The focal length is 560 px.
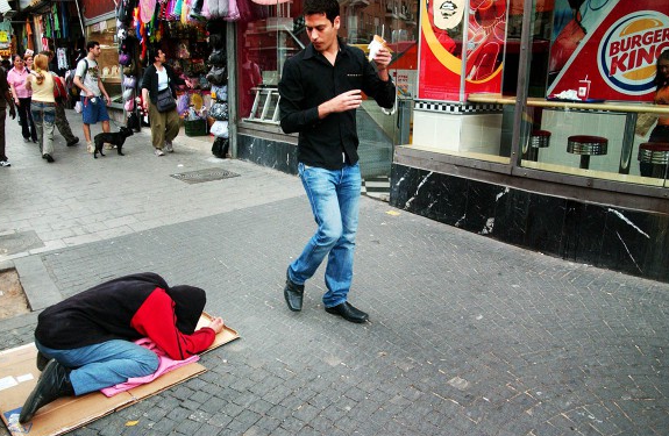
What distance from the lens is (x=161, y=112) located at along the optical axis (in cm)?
1054

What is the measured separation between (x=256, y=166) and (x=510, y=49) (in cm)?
479

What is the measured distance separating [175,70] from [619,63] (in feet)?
31.1

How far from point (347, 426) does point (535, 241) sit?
10.5ft

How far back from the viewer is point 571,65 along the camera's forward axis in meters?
7.15

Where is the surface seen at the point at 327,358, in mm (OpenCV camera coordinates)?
(-44, 886, 3510)

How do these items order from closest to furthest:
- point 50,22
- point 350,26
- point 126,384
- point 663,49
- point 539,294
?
point 126,384 < point 539,294 < point 663,49 < point 350,26 < point 50,22

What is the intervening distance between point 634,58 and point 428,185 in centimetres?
299

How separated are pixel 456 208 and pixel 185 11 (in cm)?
651

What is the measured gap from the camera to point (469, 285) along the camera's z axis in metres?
4.61

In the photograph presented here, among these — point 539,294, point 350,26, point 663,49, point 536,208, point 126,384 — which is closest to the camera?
point 126,384

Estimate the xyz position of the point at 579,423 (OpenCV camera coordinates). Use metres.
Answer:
(1.26, 1.06, 2.87)

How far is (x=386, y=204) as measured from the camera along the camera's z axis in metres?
7.04

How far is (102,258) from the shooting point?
532 centimetres

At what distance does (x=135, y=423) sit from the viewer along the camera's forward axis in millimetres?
2930

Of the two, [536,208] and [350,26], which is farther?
[350,26]

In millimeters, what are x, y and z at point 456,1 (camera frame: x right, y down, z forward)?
(1361, -2412, 6235)

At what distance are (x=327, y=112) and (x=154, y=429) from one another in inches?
81.0

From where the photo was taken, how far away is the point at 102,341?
10.4ft

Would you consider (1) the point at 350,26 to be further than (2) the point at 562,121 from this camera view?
Yes

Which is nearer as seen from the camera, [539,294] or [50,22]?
[539,294]

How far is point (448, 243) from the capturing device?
5.60 m

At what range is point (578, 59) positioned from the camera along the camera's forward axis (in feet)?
23.6
